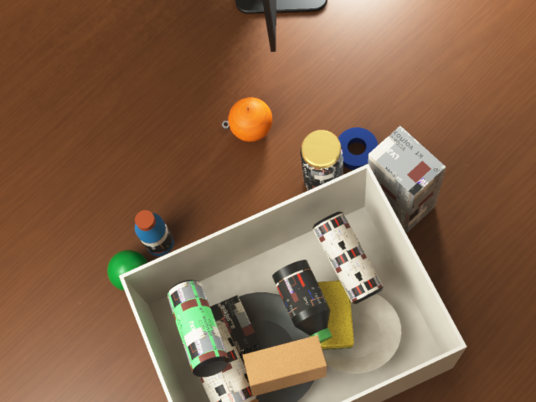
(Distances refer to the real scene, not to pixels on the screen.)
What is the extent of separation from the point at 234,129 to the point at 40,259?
39.3 cm

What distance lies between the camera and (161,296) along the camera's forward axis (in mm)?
1396

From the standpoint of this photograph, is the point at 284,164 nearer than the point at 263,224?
No

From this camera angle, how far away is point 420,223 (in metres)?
1.42

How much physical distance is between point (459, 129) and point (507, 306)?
0.31m

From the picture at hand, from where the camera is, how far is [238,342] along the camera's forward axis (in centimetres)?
132.2

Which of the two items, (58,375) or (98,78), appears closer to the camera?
(58,375)

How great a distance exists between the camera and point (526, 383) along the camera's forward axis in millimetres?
1312

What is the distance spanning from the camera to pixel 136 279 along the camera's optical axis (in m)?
1.28

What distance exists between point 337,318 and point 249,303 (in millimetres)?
156

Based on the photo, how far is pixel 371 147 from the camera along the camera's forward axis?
1.45 m

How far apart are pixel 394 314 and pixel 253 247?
0.24 m

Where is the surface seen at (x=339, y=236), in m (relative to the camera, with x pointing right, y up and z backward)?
(0.106, -0.053, -1.276)

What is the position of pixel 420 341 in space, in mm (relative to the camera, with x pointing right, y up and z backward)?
(237, -219, -1345)

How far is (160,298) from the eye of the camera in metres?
1.40

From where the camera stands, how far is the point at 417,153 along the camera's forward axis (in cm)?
127.7

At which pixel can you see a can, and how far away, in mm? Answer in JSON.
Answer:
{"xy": [347, 257], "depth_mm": 1271}

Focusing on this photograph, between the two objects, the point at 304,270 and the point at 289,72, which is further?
the point at 289,72
